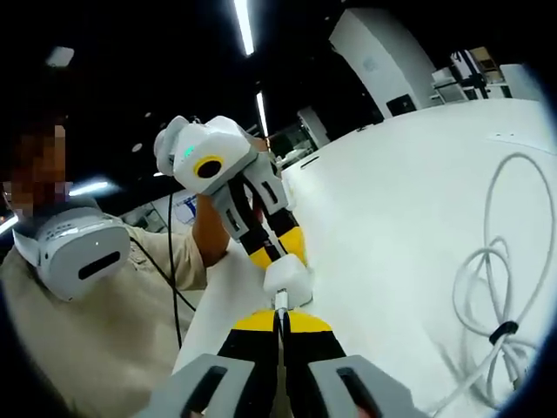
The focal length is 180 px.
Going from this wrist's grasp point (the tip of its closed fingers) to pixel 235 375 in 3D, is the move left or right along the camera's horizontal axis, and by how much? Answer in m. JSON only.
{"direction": "left", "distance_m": 0.027}

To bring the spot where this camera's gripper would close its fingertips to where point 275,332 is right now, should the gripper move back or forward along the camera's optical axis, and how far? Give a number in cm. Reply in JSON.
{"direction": "back", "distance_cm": 4.5}

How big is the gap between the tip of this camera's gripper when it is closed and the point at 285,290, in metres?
0.016

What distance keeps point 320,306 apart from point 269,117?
5.430 m

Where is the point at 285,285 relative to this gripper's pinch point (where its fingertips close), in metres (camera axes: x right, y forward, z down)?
(-0.008, 0.014, -0.004)

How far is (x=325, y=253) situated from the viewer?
0.205m

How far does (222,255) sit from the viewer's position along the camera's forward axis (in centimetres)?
42.6

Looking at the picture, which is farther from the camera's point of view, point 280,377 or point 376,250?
point 376,250

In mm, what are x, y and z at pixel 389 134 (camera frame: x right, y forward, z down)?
(419, 568, -337)

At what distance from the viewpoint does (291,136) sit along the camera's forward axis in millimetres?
4839

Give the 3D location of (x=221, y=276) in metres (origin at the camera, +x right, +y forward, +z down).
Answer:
(-0.111, 0.319, 0.103)

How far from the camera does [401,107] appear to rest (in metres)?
1.802

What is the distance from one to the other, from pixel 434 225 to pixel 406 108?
108.51 inches

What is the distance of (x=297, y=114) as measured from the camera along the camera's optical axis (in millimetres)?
4560

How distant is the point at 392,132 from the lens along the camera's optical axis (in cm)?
56.5

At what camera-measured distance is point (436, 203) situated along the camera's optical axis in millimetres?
146

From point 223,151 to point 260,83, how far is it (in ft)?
13.619

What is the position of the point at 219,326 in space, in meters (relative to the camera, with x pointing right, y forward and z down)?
(-0.073, 0.183, 0.125)

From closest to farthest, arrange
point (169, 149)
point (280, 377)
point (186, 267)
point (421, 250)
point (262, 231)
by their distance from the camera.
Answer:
point (280, 377) → point (421, 250) → point (169, 149) → point (262, 231) → point (186, 267)

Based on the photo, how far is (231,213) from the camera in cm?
19.7

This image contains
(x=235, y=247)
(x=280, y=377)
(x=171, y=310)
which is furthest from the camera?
(x=235, y=247)

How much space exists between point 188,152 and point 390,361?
0.639 feet

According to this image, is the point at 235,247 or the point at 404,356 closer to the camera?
the point at 404,356

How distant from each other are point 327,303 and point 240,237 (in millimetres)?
111

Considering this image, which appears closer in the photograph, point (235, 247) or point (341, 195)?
point (341, 195)

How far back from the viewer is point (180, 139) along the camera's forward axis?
132 mm

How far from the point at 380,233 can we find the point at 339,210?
11.2 cm
